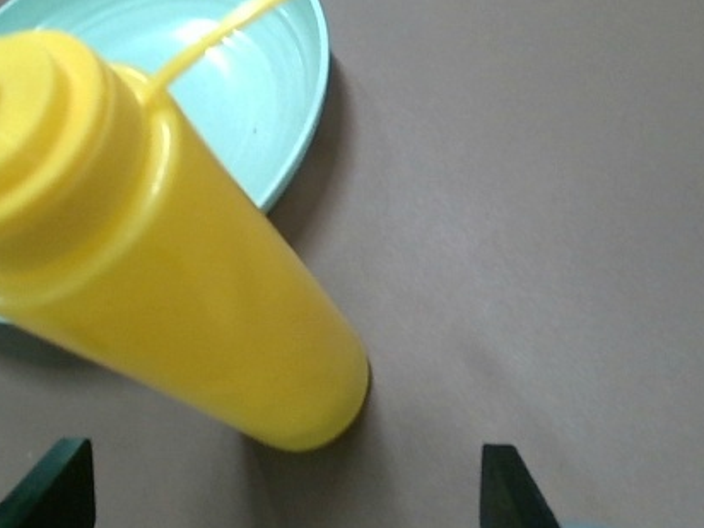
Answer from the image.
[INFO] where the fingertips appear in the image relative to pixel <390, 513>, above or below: above
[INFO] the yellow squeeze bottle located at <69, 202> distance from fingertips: 9.9 centimeters
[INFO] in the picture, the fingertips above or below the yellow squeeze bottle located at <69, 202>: below
